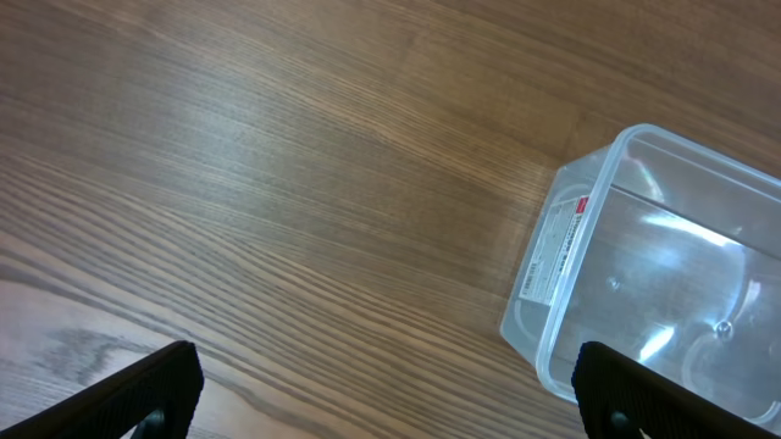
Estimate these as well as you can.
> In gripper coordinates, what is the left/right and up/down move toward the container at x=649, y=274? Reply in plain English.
Move the gripper 23.4 centimeters to the right and 12.8 centimeters down.
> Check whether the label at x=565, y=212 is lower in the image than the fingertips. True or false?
False.
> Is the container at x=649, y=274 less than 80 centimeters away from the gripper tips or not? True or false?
True
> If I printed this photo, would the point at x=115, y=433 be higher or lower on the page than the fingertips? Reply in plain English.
In the photo, the point at x=115, y=433 appears lower than the fingertips.
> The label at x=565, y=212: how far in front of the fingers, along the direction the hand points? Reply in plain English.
About 18.2 centimeters, forward only.
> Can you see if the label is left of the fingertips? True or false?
False
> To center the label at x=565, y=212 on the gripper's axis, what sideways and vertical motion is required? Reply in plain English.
Aligning the claw with the label at x=565, y=212 in the gripper's frame takes 12.4 centimeters to the right and 4.5 centimeters down.
